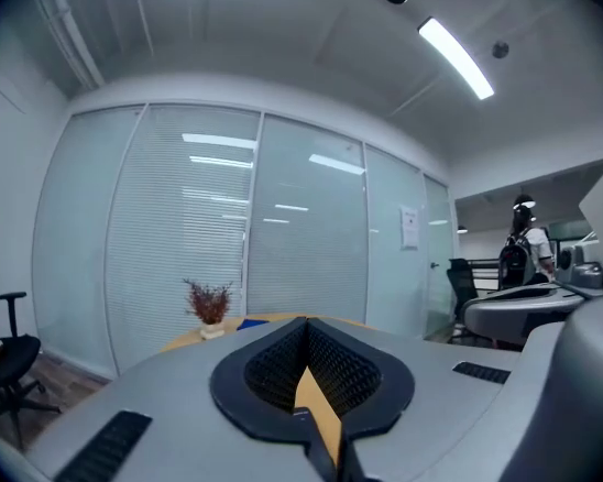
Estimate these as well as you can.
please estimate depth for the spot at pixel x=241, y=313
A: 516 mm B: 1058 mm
B: 1058 mm
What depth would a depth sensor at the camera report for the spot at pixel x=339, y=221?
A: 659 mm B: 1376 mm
B: 1376 mm
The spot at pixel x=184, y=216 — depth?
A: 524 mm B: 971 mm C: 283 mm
B: 971 mm
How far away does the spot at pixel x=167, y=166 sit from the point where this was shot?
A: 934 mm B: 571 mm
A: 934 mm
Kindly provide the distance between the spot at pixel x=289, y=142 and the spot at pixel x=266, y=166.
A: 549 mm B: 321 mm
B: 321 mm
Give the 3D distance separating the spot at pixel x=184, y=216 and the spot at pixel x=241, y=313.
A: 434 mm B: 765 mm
B: 765 mm
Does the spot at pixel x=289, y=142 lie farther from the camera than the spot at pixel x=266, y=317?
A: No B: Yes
B: Yes
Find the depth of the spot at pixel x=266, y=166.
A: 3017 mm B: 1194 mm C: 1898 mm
B: 1194 mm
